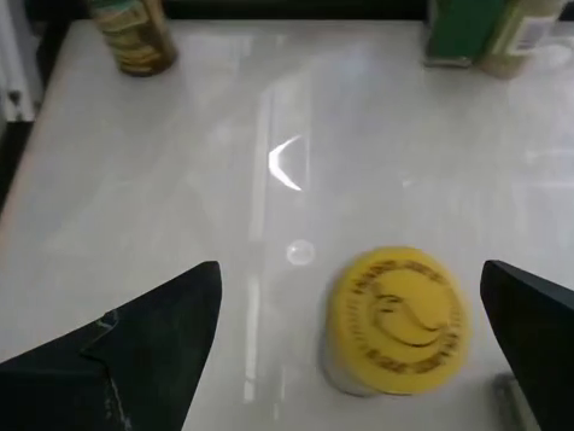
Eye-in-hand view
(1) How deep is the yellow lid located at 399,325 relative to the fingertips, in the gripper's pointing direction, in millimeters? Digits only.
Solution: 11
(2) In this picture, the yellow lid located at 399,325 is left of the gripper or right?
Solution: right
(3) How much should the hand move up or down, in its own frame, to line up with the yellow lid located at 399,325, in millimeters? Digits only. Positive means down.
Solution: 21
